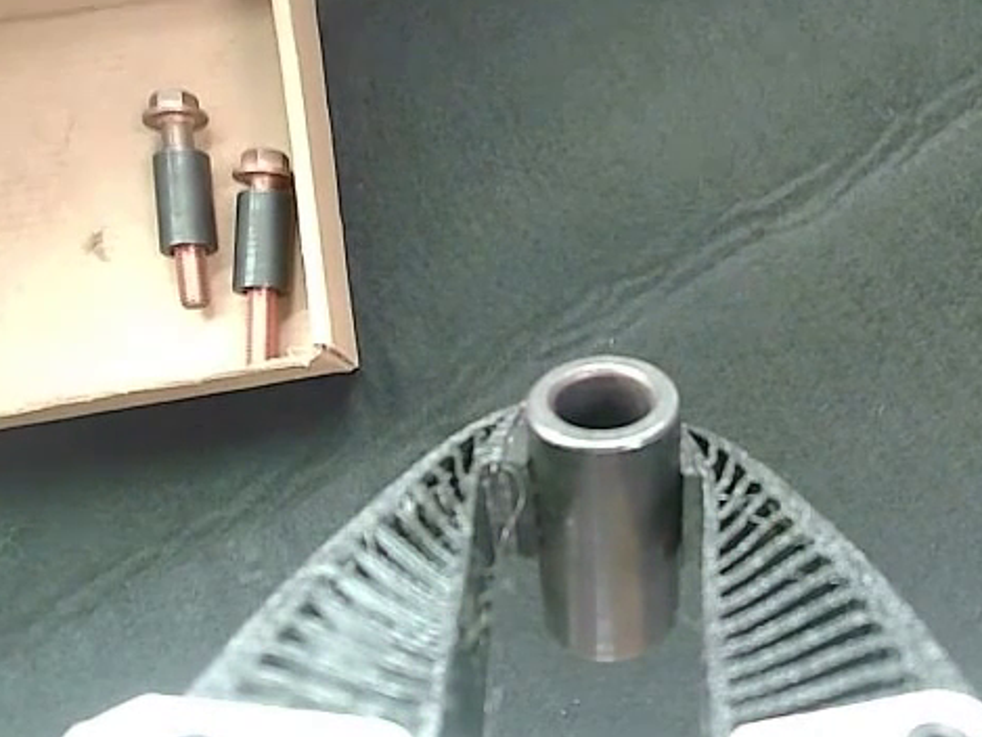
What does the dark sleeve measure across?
2 cm
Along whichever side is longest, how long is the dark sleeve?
4 cm
